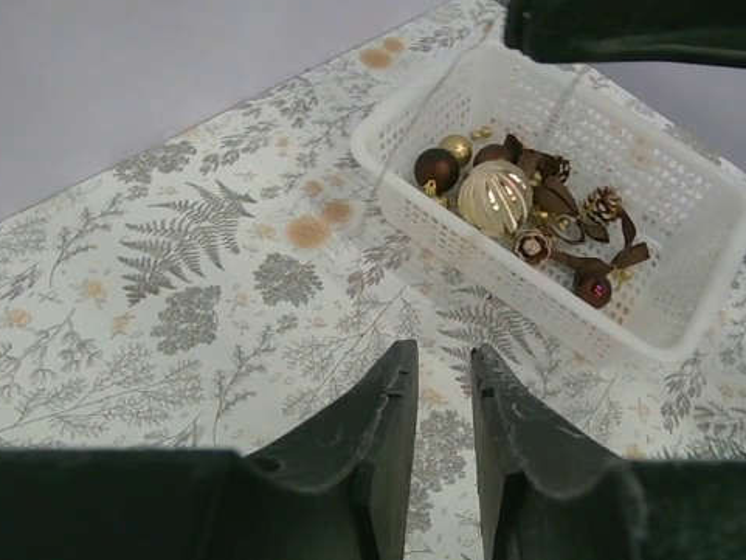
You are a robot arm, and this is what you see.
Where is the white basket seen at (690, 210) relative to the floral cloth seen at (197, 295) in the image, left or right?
right
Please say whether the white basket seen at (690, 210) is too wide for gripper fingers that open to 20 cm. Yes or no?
yes
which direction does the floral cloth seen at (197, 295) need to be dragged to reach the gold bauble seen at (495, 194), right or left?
right
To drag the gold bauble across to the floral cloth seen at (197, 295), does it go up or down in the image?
down
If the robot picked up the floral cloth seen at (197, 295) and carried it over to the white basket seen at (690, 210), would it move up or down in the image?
up
